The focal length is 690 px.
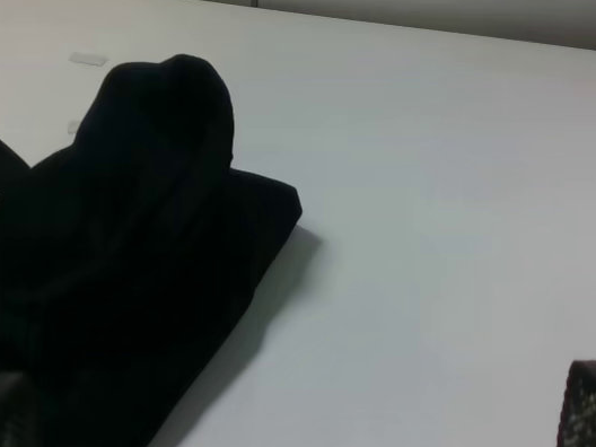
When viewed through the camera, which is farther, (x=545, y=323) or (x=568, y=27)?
(x=568, y=27)

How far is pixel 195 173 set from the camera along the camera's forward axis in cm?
35.2

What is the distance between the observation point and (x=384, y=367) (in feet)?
1.255

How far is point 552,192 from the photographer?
1.645 ft

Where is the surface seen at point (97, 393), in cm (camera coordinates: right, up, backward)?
(-9.7, -8.3, -33.1)

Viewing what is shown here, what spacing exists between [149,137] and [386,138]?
232 millimetres

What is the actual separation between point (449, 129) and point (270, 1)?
240 millimetres

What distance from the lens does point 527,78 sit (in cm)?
60.4

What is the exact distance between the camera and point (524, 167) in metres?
0.520

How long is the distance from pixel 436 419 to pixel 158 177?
19.2cm

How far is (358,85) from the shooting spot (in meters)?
0.583

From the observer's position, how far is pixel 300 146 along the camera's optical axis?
20.56 inches

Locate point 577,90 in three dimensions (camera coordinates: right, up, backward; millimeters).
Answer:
(236, 112, -597)

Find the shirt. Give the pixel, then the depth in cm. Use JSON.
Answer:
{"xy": [117, 253], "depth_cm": 34.1}

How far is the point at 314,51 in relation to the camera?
0.615 metres

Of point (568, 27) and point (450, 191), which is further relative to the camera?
point (568, 27)

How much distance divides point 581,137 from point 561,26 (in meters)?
0.163
